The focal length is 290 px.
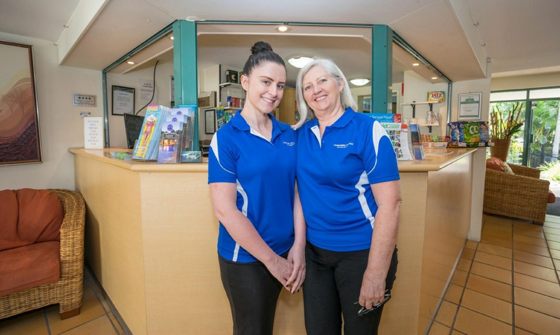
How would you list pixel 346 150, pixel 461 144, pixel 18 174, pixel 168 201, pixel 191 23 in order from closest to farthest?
pixel 346 150 → pixel 168 201 → pixel 191 23 → pixel 18 174 → pixel 461 144

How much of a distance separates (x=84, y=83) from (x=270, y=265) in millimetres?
3275

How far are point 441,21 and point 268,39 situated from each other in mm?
1625

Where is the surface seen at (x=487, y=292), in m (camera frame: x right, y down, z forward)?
(1.82, 1.10, 2.53)

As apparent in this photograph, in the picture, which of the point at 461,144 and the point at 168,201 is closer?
the point at 168,201

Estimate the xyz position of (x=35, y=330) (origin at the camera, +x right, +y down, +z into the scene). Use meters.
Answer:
(-1.67, 1.12, 1.98)

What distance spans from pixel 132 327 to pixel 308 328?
1184 millimetres

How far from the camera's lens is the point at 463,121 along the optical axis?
3549 mm

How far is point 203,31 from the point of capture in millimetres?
2098

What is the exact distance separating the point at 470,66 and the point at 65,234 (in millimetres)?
4169

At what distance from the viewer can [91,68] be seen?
3199 millimetres

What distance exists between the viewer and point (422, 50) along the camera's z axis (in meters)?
2.71

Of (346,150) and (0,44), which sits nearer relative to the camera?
(346,150)

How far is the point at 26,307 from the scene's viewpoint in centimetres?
197

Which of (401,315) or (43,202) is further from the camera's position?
(43,202)

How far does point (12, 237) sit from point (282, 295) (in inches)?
85.5

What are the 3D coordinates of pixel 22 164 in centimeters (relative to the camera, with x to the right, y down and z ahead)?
(-249, -3, 280)

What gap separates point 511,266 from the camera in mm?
3010

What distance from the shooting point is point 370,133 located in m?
1.03

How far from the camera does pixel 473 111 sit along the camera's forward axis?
12.6 ft

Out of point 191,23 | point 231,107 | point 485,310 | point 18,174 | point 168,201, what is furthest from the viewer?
point 231,107

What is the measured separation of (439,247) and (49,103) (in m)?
3.78

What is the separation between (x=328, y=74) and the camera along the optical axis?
113cm
